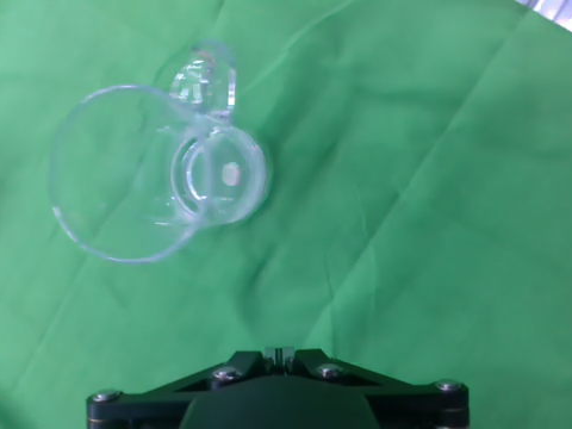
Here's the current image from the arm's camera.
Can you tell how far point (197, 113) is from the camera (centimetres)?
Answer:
around 31.3 cm
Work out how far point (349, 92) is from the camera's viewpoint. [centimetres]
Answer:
around 36.8 cm
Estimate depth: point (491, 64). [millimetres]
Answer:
around 343 mm
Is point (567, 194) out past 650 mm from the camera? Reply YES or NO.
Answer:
NO
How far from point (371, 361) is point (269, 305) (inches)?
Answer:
around 3.2 in
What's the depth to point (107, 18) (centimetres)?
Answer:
around 40.9 cm
